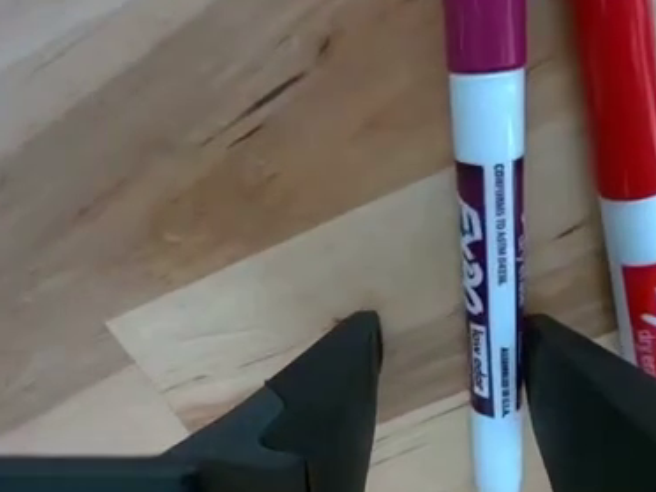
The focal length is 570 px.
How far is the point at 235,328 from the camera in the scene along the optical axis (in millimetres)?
98

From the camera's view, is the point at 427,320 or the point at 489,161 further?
the point at 427,320

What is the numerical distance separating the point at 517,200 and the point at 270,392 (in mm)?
42

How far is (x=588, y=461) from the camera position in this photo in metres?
0.074

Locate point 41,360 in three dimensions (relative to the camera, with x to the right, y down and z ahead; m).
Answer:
(-0.048, 0.020, 0.105)

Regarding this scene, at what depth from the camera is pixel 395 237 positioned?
8.8cm

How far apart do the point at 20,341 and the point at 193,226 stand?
38 mm

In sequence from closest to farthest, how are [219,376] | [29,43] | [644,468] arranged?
[644,468] < [29,43] < [219,376]

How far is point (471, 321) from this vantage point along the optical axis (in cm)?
8.7

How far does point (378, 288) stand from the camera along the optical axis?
92 millimetres

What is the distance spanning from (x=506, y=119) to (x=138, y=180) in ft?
0.176

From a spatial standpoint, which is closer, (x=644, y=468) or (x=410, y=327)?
(x=644, y=468)

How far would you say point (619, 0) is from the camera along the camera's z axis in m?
0.064

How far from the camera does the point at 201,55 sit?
80 millimetres

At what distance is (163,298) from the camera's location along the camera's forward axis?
0.318 feet

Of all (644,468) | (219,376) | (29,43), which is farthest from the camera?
(219,376)

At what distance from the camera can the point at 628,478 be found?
64mm

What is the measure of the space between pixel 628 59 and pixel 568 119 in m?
0.012

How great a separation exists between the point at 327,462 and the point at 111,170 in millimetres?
53

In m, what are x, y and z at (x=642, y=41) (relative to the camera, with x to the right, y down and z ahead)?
(0.039, -0.026, 0.066)

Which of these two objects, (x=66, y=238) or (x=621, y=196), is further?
(x=66, y=238)

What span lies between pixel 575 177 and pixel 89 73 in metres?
0.070

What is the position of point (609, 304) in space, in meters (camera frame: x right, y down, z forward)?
(0.046, 0.010, 0.088)
